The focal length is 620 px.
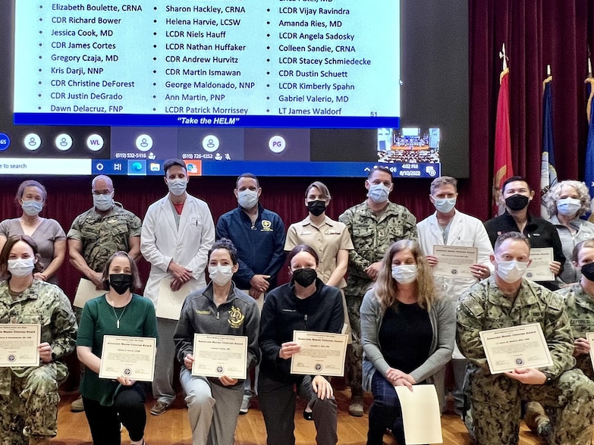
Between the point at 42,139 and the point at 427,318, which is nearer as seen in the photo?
the point at 427,318

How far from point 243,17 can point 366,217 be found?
6.74ft

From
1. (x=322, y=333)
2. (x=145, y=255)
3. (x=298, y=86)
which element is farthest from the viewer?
(x=298, y=86)

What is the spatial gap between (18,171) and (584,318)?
13.9 ft

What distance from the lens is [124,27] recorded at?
5.14 metres

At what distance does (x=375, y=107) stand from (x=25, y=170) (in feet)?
10.1

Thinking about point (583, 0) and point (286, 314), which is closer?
point (286, 314)

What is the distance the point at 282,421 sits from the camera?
355cm

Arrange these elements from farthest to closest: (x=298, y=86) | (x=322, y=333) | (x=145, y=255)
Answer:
1. (x=298, y=86)
2. (x=145, y=255)
3. (x=322, y=333)

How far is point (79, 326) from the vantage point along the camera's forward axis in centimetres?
341

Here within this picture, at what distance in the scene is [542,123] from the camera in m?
6.12

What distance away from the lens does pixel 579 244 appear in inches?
164

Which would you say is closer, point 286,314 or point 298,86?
point 286,314

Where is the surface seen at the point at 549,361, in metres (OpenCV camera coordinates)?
(1.28, 0.72, 3.52)

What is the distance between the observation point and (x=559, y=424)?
3.50 meters

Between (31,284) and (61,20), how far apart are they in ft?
8.99

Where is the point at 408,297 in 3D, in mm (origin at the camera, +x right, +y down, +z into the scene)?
(603, 419, 3677)

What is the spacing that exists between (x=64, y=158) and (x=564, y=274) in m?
4.00

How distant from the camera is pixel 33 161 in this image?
16.4 ft

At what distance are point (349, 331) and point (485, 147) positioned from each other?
2.51m

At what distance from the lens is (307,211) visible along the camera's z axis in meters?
5.42

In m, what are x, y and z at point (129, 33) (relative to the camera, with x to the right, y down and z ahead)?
(-1.45, -1.64, 5.14)

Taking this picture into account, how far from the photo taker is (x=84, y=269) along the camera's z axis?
14.9 ft
